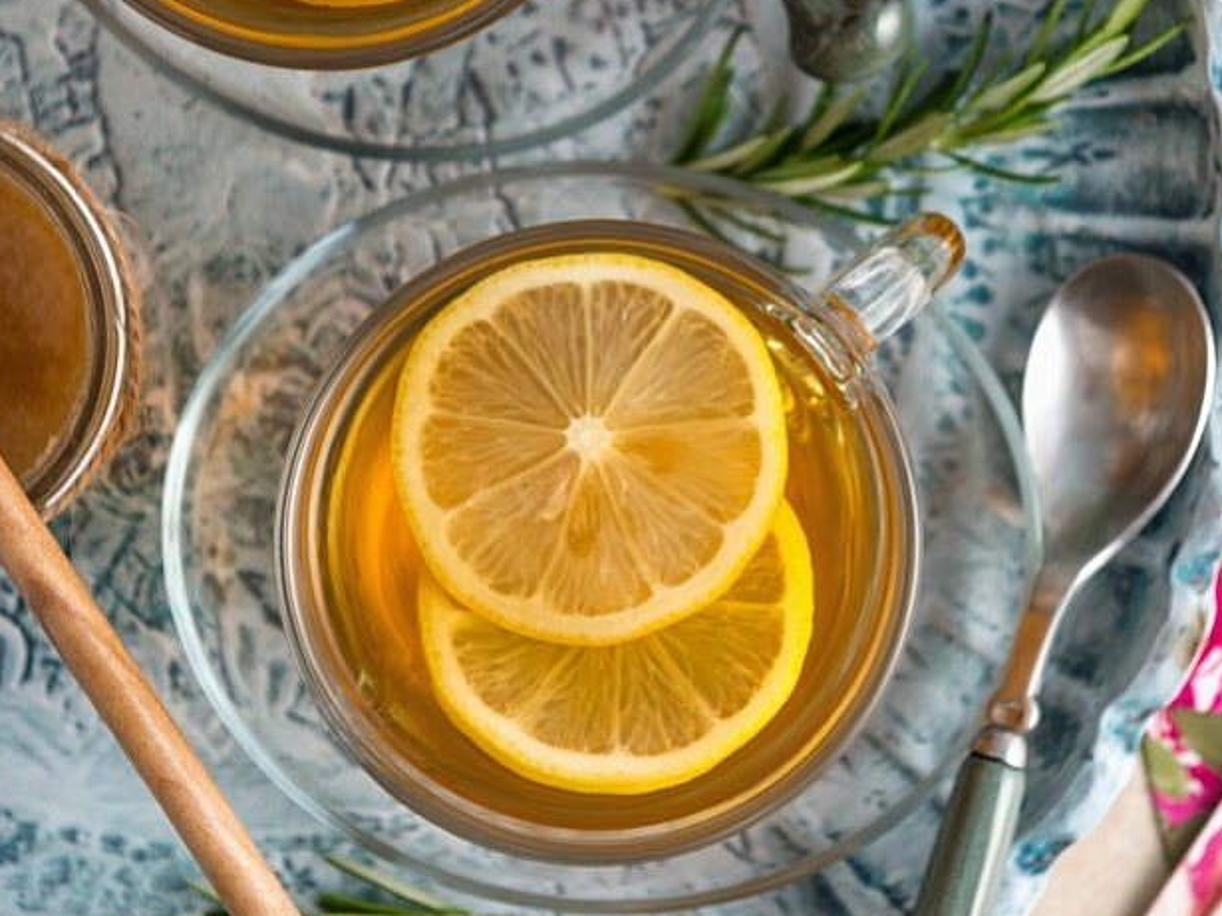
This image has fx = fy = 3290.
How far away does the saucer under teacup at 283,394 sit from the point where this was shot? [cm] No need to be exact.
~52 centimetres
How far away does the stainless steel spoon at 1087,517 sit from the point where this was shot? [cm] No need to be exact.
~52 centimetres
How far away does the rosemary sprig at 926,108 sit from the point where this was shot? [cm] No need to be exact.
~52 centimetres
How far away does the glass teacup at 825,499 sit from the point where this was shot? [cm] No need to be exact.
~51 centimetres
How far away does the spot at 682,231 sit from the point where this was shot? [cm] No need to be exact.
~51 centimetres
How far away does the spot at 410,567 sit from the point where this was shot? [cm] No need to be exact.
~51 centimetres
